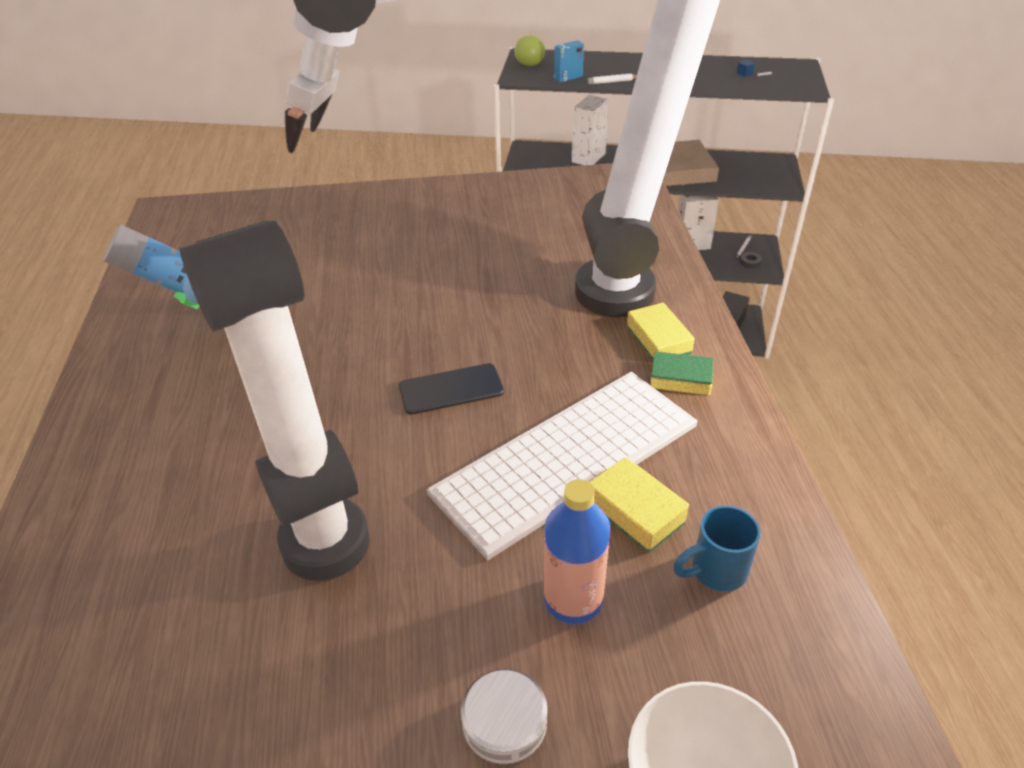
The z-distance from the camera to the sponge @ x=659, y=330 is 124 centimeters.
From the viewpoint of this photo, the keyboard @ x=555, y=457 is 108 centimeters away.
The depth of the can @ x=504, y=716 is 80 centimeters.
